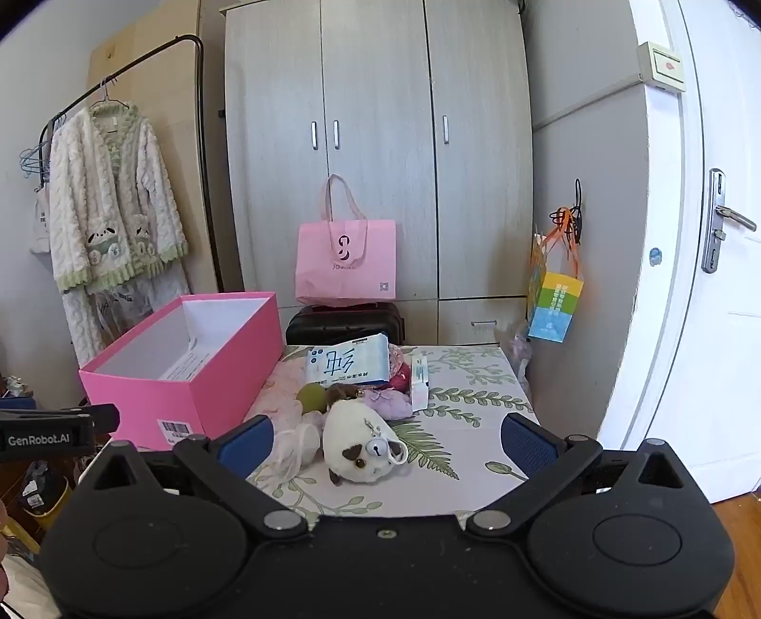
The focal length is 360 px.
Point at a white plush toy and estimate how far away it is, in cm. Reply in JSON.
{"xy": [362, 443], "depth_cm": 32.2}
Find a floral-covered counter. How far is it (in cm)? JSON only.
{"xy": [476, 419], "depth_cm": 42.8}
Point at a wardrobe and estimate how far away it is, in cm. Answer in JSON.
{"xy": [381, 143], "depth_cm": 102.4}
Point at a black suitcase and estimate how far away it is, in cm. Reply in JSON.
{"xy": [345, 324], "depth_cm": 106.0}
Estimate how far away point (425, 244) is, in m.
1.169
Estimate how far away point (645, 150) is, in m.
0.459
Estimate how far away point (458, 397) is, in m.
0.474
